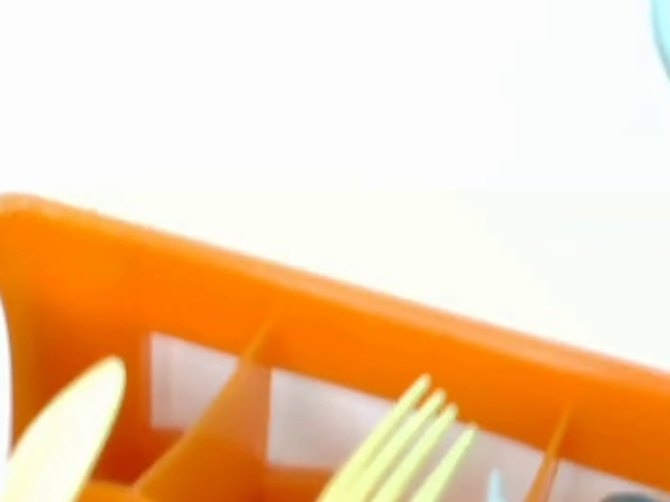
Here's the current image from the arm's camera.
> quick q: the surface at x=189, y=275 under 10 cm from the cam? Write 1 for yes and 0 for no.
0
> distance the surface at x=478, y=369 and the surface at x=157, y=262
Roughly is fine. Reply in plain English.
approx 8 cm
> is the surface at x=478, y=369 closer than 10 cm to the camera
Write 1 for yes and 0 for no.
0
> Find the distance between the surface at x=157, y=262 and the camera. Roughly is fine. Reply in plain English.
About 25 cm from the camera.
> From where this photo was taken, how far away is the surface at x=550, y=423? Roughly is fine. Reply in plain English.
Roughly 23 cm.
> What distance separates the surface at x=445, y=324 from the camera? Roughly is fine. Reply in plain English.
It's 23 cm away.
